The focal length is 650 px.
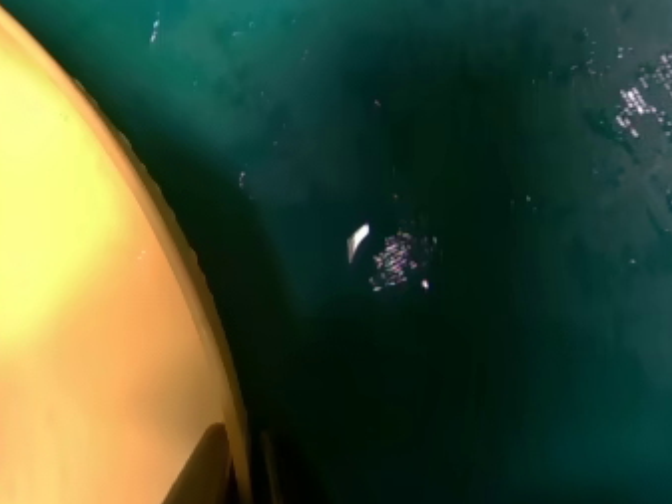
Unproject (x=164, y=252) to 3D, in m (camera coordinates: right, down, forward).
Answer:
(-0.026, 0.000, 0.096)

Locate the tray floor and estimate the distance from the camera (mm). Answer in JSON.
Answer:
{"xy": [573, 267], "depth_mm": 89}

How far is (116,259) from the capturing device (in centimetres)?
9.7

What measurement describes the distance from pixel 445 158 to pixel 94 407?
2.63 inches

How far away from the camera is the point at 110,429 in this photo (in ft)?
0.332

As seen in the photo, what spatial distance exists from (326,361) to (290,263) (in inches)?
0.60

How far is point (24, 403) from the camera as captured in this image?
0.105 metres

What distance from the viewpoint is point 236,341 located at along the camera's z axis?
99 mm

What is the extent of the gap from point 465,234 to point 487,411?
0.081 ft

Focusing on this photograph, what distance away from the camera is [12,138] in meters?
0.099

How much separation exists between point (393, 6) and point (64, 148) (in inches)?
2.12

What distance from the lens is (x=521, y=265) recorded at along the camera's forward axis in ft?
0.295

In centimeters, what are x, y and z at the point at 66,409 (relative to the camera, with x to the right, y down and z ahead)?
(-4.4, 2.6, 10.3)

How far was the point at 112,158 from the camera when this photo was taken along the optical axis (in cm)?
9.6

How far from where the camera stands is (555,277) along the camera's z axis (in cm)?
8.9
